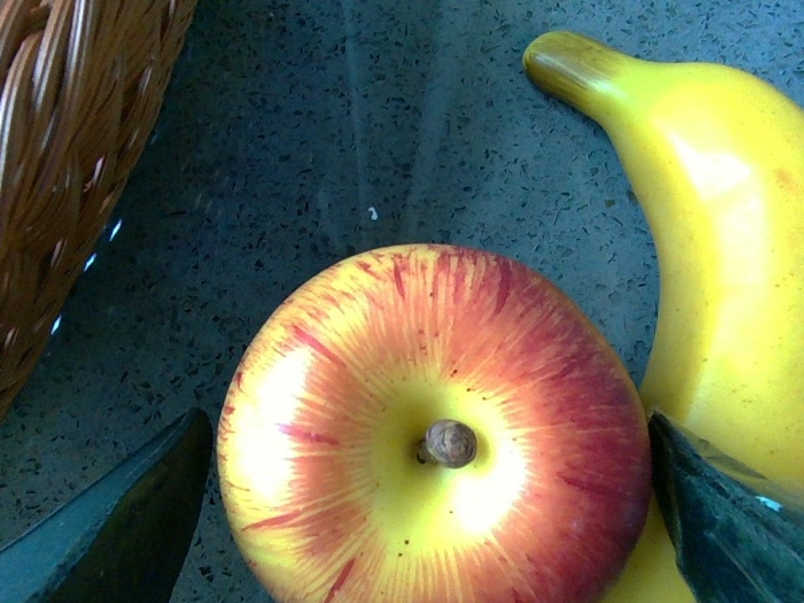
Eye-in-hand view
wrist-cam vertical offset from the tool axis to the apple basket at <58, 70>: up 6.2 cm
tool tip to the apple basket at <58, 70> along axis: 0.6 cm
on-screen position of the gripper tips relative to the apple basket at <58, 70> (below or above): below
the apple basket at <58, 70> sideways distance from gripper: left 5.4 cm
